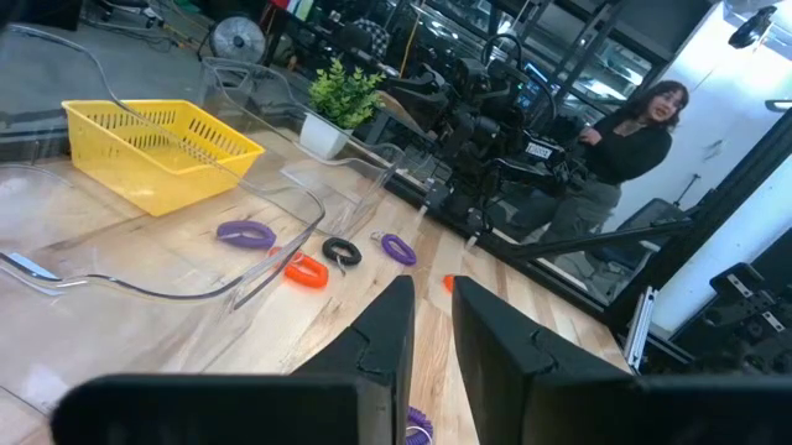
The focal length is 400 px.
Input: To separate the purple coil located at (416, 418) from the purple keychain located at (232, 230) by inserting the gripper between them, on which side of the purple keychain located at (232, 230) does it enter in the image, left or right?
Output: Right.
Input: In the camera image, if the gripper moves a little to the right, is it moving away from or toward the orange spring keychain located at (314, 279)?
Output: Away from.
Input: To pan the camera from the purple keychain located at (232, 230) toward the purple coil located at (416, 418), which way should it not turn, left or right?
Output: Left.
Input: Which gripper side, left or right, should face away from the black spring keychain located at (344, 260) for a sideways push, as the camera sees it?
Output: Right.
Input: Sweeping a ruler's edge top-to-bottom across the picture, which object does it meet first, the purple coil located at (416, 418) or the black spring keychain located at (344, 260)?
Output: The black spring keychain.
